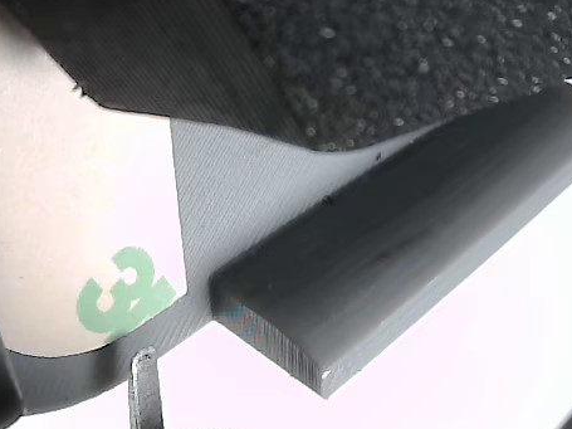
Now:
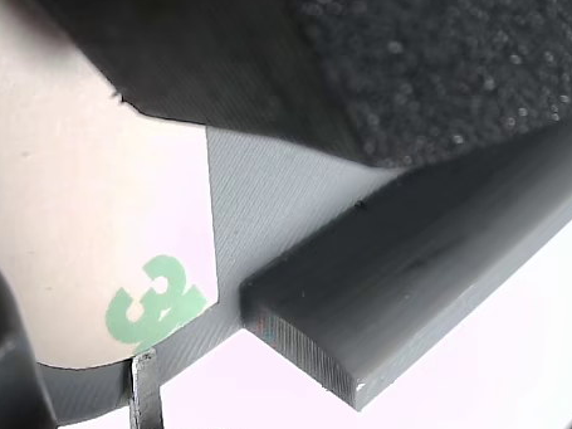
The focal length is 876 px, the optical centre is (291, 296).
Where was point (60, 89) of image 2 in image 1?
[28, 86]
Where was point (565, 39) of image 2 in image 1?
[495, 22]
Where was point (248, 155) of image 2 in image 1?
[213, 150]
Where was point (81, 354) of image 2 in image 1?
[53, 342]
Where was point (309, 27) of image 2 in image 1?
[243, 14]
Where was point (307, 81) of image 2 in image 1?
[246, 67]
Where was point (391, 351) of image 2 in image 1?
[356, 340]
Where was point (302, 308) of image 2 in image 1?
[269, 299]
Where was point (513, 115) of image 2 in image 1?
[451, 97]
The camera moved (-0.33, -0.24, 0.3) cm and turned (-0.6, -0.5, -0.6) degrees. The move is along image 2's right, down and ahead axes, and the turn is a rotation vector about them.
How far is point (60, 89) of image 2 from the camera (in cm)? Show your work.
Match in image 1: (28, 86)
Lens distortion: too large to triangulate
Depth by eye ≈ 7.5 cm
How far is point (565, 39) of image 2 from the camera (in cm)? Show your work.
Match in image 1: (495, 22)
Lens distortion: too large to triangulate
Depth by eye ≈ 5.3 cm
